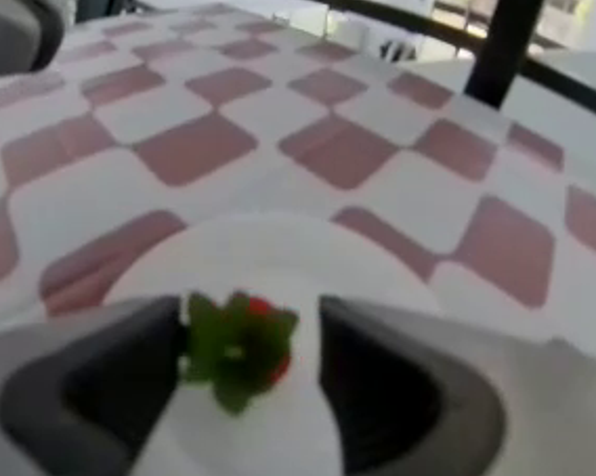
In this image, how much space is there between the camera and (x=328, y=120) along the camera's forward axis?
0.900ft

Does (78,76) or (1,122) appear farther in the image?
(78,76)

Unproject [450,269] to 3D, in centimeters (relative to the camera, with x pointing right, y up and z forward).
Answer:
(9.0, -2.1, 19.0)

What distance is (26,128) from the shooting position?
0.656ft

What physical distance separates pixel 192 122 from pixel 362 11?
420 millimetres

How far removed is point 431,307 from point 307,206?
0.093m

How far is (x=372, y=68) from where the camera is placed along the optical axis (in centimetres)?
37.0

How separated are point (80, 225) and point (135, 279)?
0.197 ft

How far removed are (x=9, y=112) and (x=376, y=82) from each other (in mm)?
403

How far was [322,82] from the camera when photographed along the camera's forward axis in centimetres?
32.4

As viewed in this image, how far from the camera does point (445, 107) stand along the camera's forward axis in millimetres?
322

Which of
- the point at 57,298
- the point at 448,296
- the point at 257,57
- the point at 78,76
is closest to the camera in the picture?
the point at 57,298

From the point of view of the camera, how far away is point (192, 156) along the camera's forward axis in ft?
0.711

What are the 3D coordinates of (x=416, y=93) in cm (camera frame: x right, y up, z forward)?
(14.3, 15.9, 33.7)

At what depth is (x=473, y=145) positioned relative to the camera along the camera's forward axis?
0.280 m

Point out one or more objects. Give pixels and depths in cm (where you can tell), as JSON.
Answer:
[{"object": "small red strawberry", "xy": [244, 349]}, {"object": "white plate", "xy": [257, 244], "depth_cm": 17.1}]

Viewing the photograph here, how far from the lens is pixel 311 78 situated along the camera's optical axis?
327 mm

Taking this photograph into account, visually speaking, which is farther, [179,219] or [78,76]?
[78,76]
